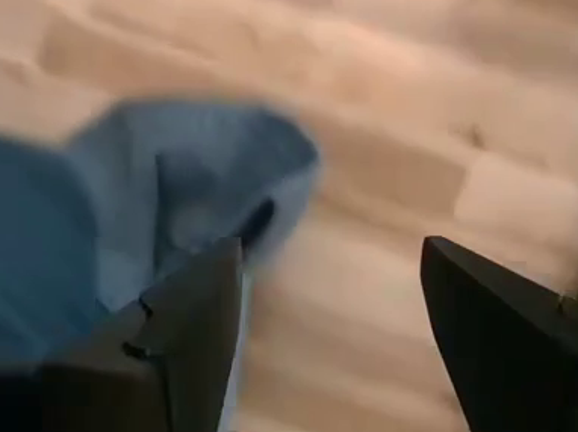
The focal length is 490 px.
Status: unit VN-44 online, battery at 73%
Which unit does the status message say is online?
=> VN-44
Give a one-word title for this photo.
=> Gripper
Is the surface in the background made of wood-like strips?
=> Yes, it is.
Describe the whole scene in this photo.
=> A blurry close-up looks down on a light wooden surface made of joined strips. Two dark gripper jaws reach in from the bottom, and soft-looking grey-blue material, probably fabric, lies on the left side.
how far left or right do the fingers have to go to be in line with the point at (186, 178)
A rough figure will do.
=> 0.07 m to the left
